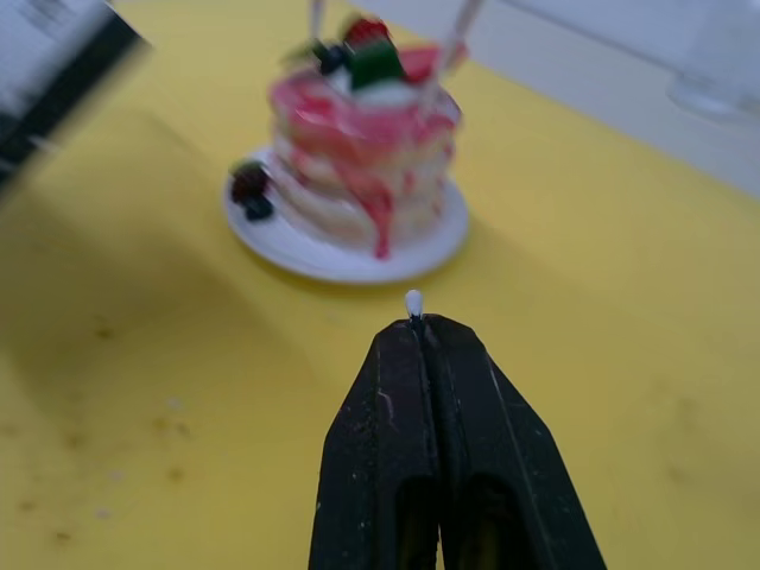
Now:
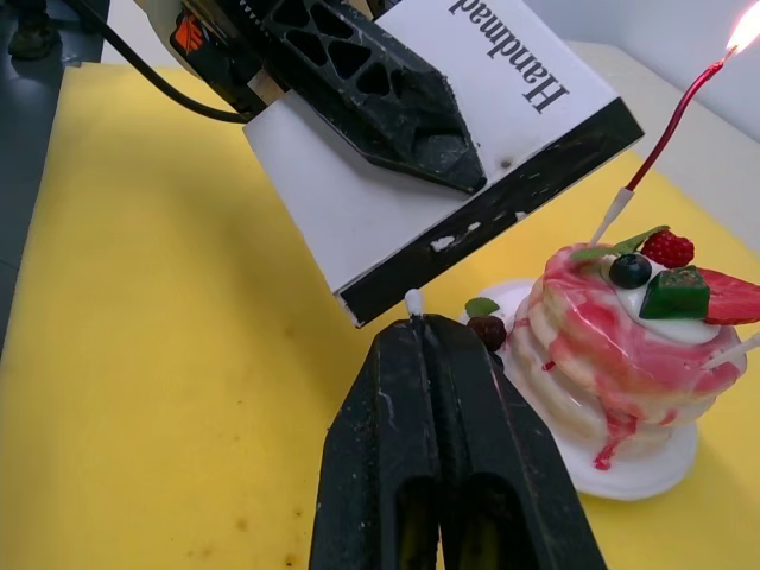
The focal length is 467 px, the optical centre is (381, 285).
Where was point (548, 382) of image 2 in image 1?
[307, 197]
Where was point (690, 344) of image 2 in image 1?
[400, 107]
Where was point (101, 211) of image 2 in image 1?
out of view
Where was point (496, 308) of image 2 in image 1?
[261, 162]
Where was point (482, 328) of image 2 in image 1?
[243, 179]
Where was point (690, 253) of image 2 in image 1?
[382, 30]
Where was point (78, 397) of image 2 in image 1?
out of view
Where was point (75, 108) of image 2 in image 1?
out of view
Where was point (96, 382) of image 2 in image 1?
out of view
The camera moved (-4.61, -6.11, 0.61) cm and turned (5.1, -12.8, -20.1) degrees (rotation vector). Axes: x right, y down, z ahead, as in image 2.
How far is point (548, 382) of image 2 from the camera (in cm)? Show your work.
Same point in image 1: (307, 197)
Lens distortion: small
Without the rotation = (307, 197) rotated by (-5.1, 12.8, 20.1) degrees = (437, 237)
Shift in y = 237 − 382 = -145 px
Pixels from centre = 237 − 285 = -48 px
Depth = (focal length × move down − pixels from centre × move ahead) ÷ shift = (467 × (-6.11) − (-48) × 0.61) ÷ (-145) = (-2853.37 − (-29.28)) ÷ (-145) = -2824.09 ÷ (-145) = 19.5 cm
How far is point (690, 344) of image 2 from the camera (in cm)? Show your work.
Same point in image 1: (400, 107)
Lens distortion: small
Without the rotation = (400, 107) rotated by (-5.1, 12.8, 20.1) degrees = (558, 181)
Shift in y = 181 − 344 = -163 px
Pixels from centre = 181 − 285 = -104 px
Depth = (focal length × move down − pixels from centre × move ahead) ÷ shift = (467 × (-6.11) − (-104) × 0.61) ÷ (-163) = (-2853.37 − (-63.44)) ÷ (-163) = -2789.93 ÷ (-163) = 17.1 cm
